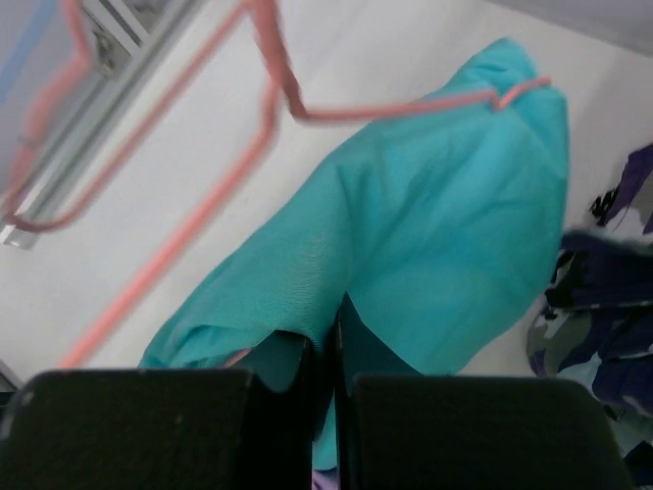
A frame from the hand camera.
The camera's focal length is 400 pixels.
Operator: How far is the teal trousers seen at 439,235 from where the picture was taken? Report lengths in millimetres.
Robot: Somewhere near 175 mm.
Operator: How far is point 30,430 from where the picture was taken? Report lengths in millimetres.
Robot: Somewhere near 32 mm.
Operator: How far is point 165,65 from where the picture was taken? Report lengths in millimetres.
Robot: Somewhere near 560 mm.
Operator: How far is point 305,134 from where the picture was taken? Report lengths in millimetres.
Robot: Somewhere near 489 mm.
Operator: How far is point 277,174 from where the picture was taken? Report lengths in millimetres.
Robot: Somewhere near 481 mm.
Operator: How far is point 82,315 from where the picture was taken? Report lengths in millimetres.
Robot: Somewhere near 474 mm.
